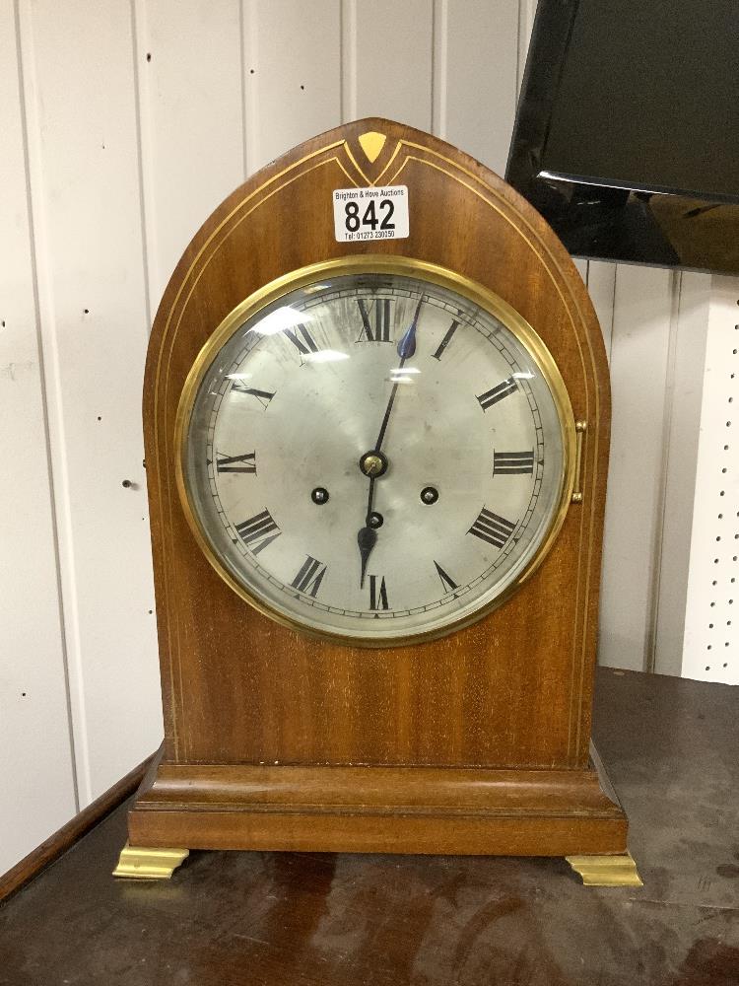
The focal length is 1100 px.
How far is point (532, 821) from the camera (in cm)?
62.1
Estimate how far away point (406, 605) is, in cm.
61.9
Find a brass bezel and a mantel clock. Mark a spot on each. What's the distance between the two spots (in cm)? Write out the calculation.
Brass bezel: pixel (420, 274), depth ~ 58.6 cm
Mantel clock: pixel (377, 522), depth ~ 61.1 cm
Difference across the image ~ 13.4 cm
Depth difference = 61.1 - 58.6 = 2.5 cm
Straight-line distance = sqrt(difference across the image**2 + depth difference**2) = sqrt(13.4**2 + 2.5**2) = 13.6 cm
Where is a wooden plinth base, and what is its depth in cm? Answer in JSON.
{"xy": [380, 810], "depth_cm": 62.5}
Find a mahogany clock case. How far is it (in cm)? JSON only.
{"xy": [346, 700], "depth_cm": 63.0}
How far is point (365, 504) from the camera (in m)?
0.609
